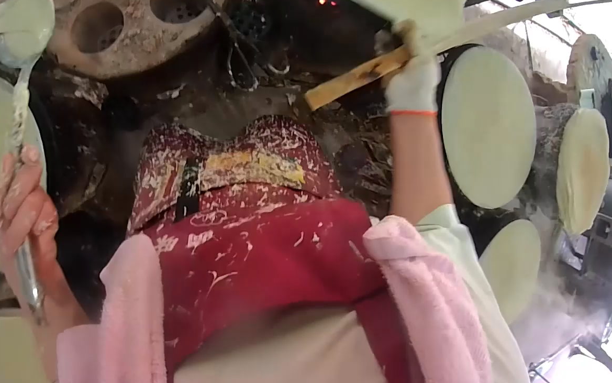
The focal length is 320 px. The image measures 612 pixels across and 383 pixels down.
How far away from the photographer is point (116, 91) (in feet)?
2.491

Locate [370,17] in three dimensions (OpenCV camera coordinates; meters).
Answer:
(0.131, -0.335, 0.549)

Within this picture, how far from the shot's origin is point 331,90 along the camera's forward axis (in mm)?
450

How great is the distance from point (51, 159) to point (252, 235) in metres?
0.438

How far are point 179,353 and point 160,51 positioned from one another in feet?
1.541

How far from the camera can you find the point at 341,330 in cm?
21.5

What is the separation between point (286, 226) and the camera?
26.2cm

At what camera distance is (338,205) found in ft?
0.992

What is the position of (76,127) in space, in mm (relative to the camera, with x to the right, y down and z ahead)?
(-514, -163, 591)

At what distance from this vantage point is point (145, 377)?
0.518 ft

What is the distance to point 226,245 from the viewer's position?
25.7 centimetres

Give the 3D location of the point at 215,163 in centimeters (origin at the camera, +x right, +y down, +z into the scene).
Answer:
(-13.1, -4.3, 46.0)

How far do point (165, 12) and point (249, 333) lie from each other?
70.6 centimetres

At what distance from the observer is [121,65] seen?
0.450m

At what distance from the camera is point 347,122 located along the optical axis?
1067 mm

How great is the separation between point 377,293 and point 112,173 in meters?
1.097
